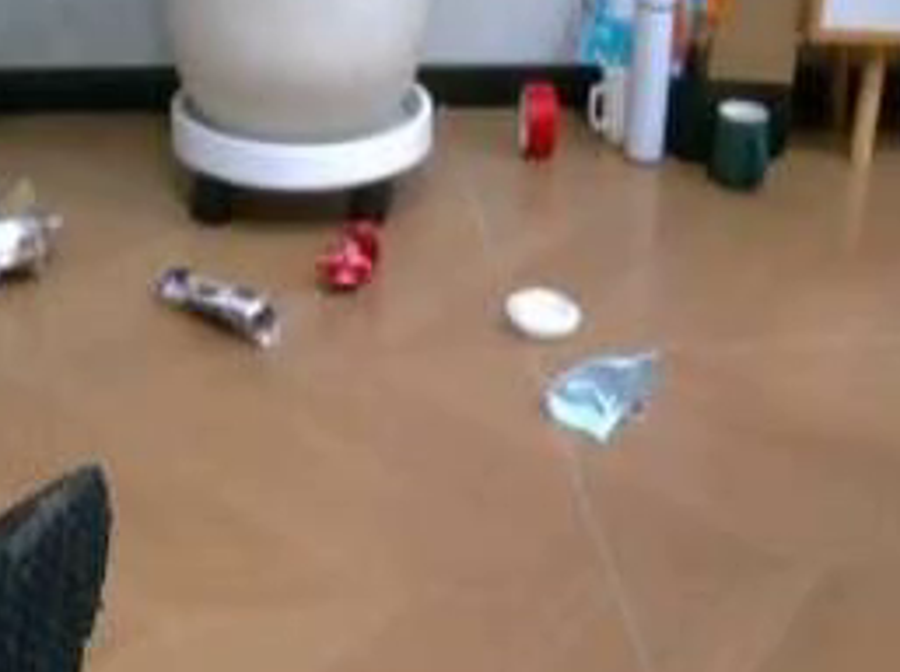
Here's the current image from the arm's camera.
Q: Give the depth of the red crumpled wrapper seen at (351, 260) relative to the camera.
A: About 146.9 cm
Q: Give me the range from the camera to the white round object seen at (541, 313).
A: About 142.3 cm
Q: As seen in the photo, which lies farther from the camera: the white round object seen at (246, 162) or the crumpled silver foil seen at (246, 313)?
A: The white round object
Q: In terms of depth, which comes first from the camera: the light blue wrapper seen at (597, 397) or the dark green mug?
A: The light blue wrapper
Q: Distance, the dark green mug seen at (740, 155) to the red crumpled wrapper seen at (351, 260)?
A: About 69.4 cm
